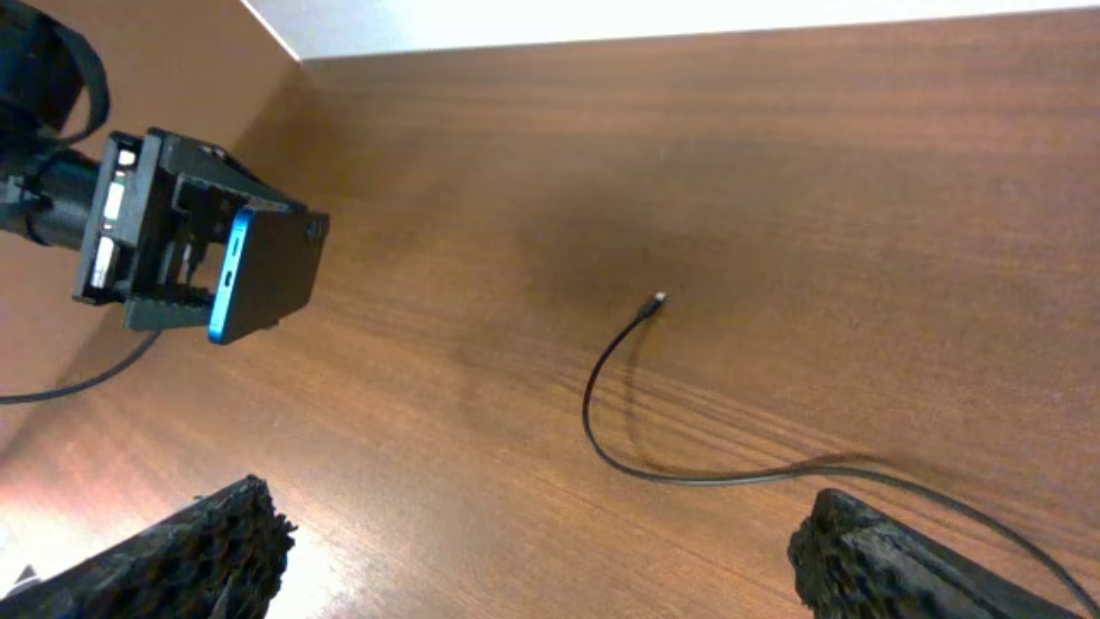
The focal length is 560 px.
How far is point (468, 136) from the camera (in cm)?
67.3
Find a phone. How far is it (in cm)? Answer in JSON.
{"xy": [277, 238], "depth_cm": 31.8}
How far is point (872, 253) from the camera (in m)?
0.401
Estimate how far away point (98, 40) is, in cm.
76.2
